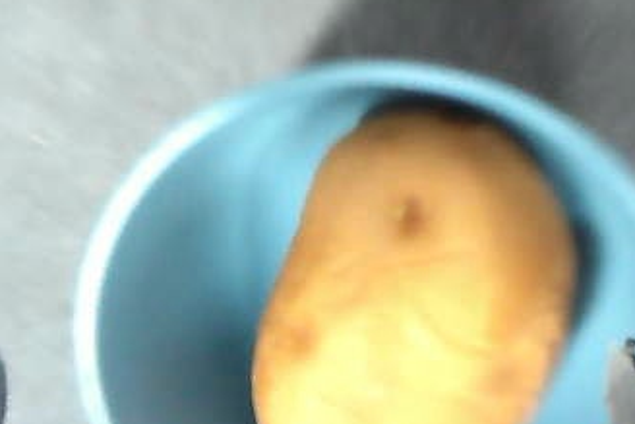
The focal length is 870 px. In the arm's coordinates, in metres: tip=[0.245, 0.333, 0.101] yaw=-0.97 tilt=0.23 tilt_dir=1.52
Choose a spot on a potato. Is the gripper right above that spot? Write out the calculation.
Potato: pixel (415, 326)
Going straight down, the gripper lands at: (349, 305)
Error right in the picture ≈ 0.013 m
Error up in the picture ≈ -0.003 m
Picture right, in the arm's axes = (cos(yaw), sin(yaw)) = (cos(-0.97), sin(-0.97)) = (0.565, -0.825)
Picture up, in the arm's axes = (-sin(yaw), cos(yaw)) = (0.825, 0.565)
Move = error right × picture right + error up × picture up = 0.013 × (0.565, -0.825) + (-0.003) × (0.825, 0.565) = (0.005, -0.012) m
New position = tip + move = (0.245, 0.333) + (0.005, -0.012) = (0.250, 0.321) m
Distance to move = √(0.005² + (-0.012)²) = 0.013 m
Lined up (within 0.02 m)? 0.013 < 0.02, so yes
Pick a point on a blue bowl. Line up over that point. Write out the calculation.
Blue bowl: pixel (192, 235)
Going straight down, the gripper lands at: (349, 305)
Error right in the picture ≈ -0.038 m
Error up in the picture ≈ 0.005 m
Picture right, in the arm's axes = (cos(yaw), sin(yaw)) = (cos(-0.97), sin(-0.97)) = (0.565, -0.825)
Picture up, in the arm's axes = (-sin(yaw), cos(yaw)) = (0.825, 0.565)
Move = error right × picture right + error up × picture up = -0.038 × (0.565, -0.825) + 0.005 × (0.825, 0.565) = (-0.017, 0.034) m
New position = tip + move = (0.245, 0.333) + (-0.017, 0.034) = (0.228, 0.367) m
Distance to move = √((-0.017)² + 0.034²) = 0.038 m
Lined up already (within 0.02 m)? 0.038 ≥ 0.02, so no
